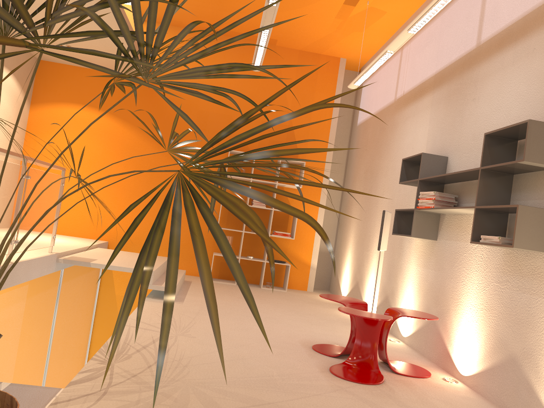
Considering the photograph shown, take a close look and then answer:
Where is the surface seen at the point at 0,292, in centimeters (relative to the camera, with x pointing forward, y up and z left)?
(383, -72, 221)

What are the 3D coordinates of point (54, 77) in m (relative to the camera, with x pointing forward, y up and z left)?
(7.22, 1.94, 3.33)

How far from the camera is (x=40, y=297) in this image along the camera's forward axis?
478 cm

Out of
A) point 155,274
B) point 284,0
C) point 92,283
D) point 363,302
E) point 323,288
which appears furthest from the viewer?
point 323,288

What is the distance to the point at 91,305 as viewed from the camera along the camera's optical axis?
6975 mm

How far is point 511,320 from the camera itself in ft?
10.3

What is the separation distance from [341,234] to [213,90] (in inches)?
234

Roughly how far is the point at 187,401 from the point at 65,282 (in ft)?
12.0

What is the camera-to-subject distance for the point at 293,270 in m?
7.56

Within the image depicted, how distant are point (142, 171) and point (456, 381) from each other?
3136 millimetres

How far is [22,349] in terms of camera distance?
451 centimetres

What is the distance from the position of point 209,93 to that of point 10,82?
278cm

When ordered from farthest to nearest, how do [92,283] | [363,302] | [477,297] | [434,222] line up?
1. [92,283]
2. [434,222]
3. [363,302]
4. [477,297]

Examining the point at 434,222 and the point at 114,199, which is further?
the point at 114,199

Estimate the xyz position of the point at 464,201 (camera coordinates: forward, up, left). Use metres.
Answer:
(3.98, 0.02, -1.63)

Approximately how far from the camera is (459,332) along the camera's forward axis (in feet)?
12.3

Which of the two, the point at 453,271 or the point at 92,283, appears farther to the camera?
the point at 92,283

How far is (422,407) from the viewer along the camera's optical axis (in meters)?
2.92

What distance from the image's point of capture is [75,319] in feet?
20.4

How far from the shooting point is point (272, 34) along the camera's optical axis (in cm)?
719

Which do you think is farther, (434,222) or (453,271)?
(434,222)

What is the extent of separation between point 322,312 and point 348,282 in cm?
127

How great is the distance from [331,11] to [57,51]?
3.87 m
